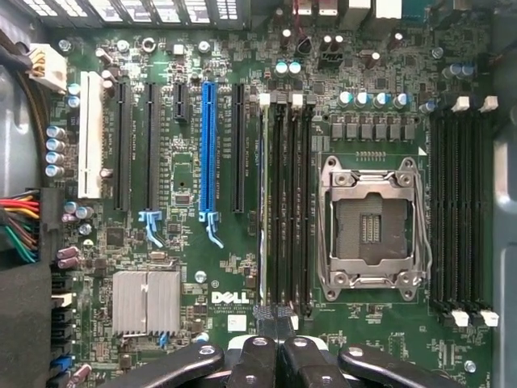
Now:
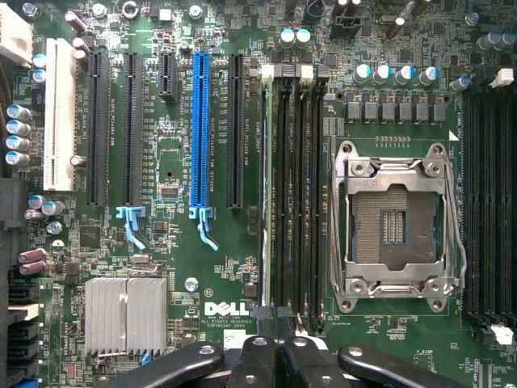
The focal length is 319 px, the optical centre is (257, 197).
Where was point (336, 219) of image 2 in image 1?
[322, 222]
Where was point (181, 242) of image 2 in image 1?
[192, 241]
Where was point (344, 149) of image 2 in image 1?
[329, 163]
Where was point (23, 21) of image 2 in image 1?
[59, 55]
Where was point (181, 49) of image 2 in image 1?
[192, 79]
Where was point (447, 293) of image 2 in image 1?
[416, 284]
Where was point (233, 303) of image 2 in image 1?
[235, 293]
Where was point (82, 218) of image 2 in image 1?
[108, 221]
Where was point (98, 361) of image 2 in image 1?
[123, 341]
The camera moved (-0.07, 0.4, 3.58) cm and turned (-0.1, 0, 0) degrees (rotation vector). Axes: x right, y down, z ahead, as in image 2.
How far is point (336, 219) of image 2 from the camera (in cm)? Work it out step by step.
Match in image 1: (322, 222)
Lens distortion: small
Without the rotation = (322, 222) rotated by (0.1, 0, 0) degrees = (322, 221)
Disparity in x = 322 − 336 = -14 px
Pixels from centre = 322 − 257 = 65 px
Depth = (focal length × move right − pixels from centre × move ahead) ÷ disparity = (319 × (-0.07) − 65 × 3.58) ÷ (-14) = (-22.33 − 232.7) ÷ (-14) = -255.03 ÷ (-14) = 18.2 cm
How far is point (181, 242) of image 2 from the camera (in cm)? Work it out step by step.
Match in image 1: (192, 241)
Lens distortion: small
Without the rotation = (192, 241) rotated by (0.1, 0, 0) degrees = (192, 240)
Disparity in x = 192 − 181 = 11 px
Pixels from centre = 192 − 257 = -65 px
Depth = (focal length × move right − pixels from centre × move ahead) ÷ disparity = (319 × (-0.07) − (-65) × 3.58) ÷ 11 = (-22.33 − (-232.7)) ÷ 11 = 210.37 ÷ 11 = 19.1 cm
